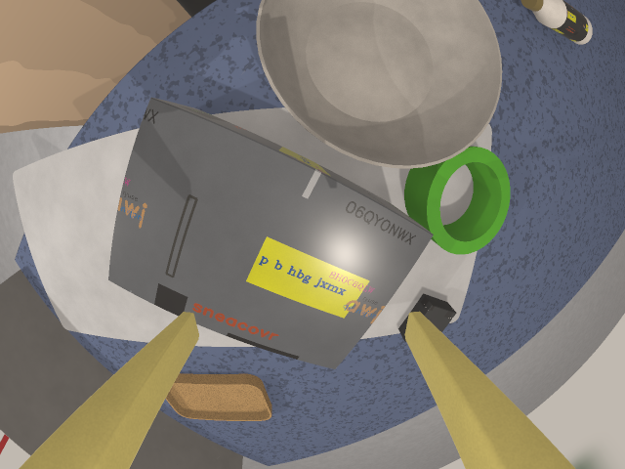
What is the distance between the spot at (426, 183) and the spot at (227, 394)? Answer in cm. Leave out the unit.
39.1
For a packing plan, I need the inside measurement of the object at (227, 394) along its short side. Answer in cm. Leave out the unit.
10.2
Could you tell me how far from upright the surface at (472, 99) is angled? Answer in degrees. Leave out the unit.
24
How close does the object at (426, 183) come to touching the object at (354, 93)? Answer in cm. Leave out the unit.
0.8
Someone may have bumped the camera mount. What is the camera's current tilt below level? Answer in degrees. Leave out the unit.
69
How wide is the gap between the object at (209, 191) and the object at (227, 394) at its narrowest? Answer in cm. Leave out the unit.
14.4
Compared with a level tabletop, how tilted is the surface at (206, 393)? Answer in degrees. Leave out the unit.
0
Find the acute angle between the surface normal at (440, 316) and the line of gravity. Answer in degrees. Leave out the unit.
0
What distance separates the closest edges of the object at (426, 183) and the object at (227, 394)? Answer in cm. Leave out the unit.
28.8
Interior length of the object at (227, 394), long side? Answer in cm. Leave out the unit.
16.4
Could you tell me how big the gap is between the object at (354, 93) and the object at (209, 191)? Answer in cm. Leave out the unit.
1.6
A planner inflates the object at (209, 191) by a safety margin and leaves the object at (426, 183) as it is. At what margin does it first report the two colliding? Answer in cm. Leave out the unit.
1.5
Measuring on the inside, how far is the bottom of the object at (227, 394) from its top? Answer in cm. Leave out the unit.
1.6
